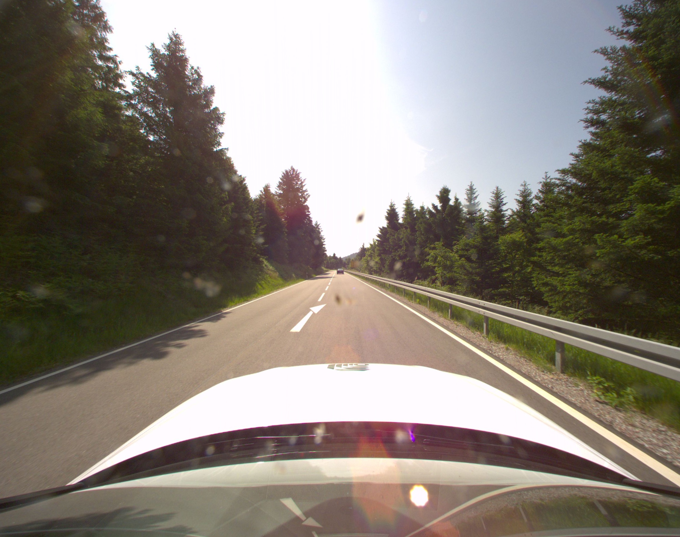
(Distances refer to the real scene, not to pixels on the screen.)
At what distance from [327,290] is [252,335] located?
1248cm

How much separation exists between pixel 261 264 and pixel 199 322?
2538 cm

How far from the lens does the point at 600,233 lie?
28.2ft

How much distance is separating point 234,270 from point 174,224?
804 cm

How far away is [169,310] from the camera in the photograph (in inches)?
344

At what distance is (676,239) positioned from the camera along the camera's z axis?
8001 mm

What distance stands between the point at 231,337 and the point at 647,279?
13.8 meters

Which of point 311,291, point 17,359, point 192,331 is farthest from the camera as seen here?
point 311,291

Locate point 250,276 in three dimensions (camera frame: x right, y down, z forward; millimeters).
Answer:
(-8285, 846, 22385)

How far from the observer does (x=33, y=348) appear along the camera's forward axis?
4.83 meters

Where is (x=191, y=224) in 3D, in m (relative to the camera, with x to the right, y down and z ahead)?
(-8.76, -2.37, 14.53)

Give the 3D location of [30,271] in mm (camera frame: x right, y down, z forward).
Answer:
(-9525, 125, 7701)

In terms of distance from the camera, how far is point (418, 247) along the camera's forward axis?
32.6 meters

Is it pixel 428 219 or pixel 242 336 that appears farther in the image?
pixel 428 219

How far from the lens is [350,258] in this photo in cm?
7762

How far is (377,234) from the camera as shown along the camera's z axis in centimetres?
4669

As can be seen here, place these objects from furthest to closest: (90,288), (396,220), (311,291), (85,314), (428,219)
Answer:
1. (396,220)
2. (428,219)
3. (311,291)
4. (90,288)
5. (85,314)

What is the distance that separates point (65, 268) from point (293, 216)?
50.0m

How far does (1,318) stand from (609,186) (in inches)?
683

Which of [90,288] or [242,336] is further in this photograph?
[90,288]

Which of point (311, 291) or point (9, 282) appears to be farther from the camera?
point (311, 291)

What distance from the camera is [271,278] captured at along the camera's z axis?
1116 inches

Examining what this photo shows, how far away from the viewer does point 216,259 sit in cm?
1634
